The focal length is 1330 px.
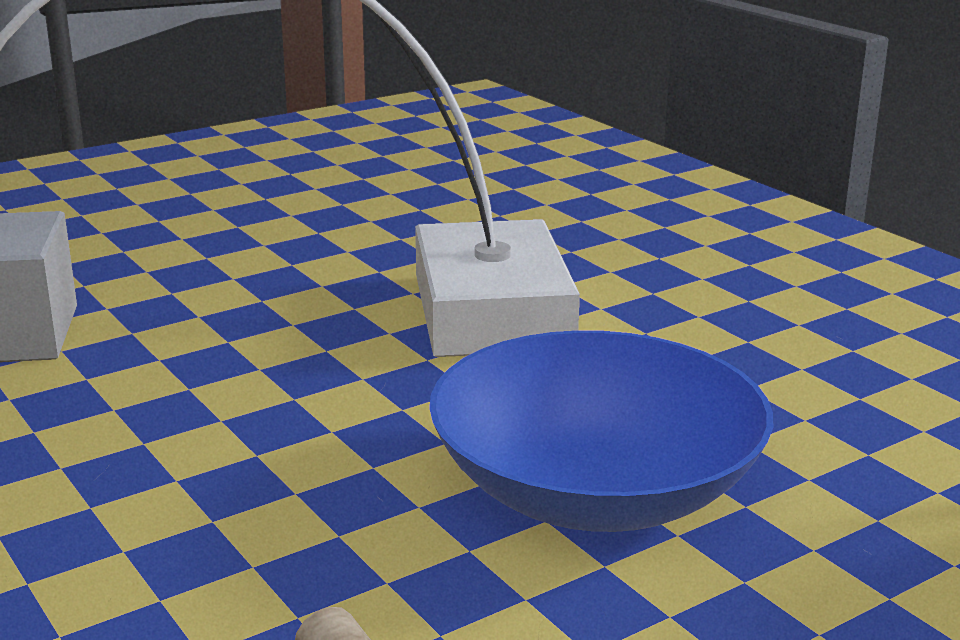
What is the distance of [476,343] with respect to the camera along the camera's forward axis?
2.450 ft

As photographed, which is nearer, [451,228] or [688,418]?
[688,418]

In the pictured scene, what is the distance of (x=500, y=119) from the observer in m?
1.18

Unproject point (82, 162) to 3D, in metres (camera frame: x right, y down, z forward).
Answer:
(-0.318, -0.126, 1.063)

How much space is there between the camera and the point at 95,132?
11.872ft

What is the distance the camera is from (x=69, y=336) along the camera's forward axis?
77.2cm

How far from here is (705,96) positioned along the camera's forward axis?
2.60 meters

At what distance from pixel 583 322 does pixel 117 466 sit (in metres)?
0.29

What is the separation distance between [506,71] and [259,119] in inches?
123.50

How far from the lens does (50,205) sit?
97.2 centimetres

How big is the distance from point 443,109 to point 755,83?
1.81 metres

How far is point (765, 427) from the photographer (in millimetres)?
590

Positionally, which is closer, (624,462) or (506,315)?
(624,462)

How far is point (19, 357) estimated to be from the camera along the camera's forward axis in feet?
2.42

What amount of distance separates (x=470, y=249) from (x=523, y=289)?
67 mm

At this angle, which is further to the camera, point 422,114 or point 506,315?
point 422,114

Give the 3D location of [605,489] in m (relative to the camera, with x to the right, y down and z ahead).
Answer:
(0.058, 0.079, 0.617)
